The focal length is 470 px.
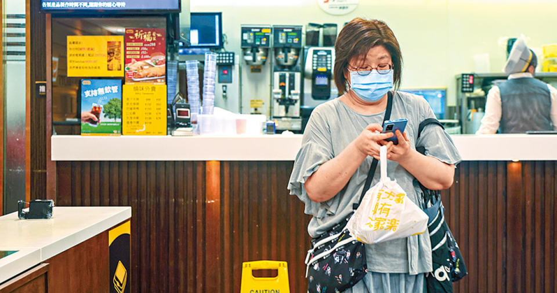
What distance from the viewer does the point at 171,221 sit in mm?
2750

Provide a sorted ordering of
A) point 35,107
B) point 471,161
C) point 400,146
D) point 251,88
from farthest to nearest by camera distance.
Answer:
point 251,88 → point 35,107 → point 471,161 → point 400,146

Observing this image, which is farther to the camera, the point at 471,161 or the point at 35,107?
the point at 35,107

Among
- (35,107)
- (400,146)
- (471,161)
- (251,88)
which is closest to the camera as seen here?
(400,146)

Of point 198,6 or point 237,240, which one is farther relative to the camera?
point 198,6

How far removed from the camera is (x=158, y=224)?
275 cm

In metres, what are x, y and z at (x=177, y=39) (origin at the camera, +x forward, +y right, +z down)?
(3.08, -0.66, -0.70)

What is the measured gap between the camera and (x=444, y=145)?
139 centimetres

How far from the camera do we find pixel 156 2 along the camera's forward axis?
2.82 metres

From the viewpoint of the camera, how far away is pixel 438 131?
1.40m

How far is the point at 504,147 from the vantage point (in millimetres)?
2664

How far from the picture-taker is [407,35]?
6289 millimetres

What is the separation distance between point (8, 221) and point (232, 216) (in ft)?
4.32

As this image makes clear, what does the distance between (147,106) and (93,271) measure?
1511 millimetres

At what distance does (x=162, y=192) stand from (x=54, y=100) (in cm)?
90

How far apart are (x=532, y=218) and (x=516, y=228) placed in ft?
0.35

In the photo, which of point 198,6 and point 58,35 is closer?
point 58,35

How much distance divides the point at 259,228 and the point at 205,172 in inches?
17.9

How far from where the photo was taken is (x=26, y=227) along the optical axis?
1.51 metres

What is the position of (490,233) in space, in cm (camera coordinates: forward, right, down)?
(269, 121, 50)

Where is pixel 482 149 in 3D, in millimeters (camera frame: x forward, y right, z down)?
(2672, 1161, 15)

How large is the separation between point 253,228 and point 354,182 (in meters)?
1.47

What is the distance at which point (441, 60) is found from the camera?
629 centimetres
